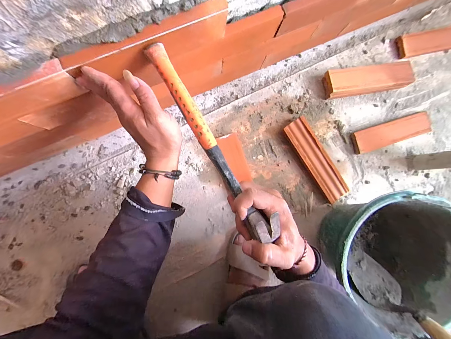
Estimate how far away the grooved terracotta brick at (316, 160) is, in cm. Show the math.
Opposite edges: (292, 122), (340, 197)
Actual size: about 23.1 cm
Apparent size = sqrt((340 - 292)^2 + (197 - 122)^2) = 89 px
Focal length: about 200 px
Distance from the camera = focal length * actual size / apparent size = 200 * 23.1 / 89 = 51.9 cm
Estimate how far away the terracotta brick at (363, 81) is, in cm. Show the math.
Opposite edges: (323, 85), (414, 73)
Actual size: about 23.8 cm
Apparent size = sqrt((414 - 323)^2 + (85 - 73)^2) = 92 px
Distance from the camera = focal length * actual size / apparent size = 200 * 23.8 / 92 = 51.7 cm
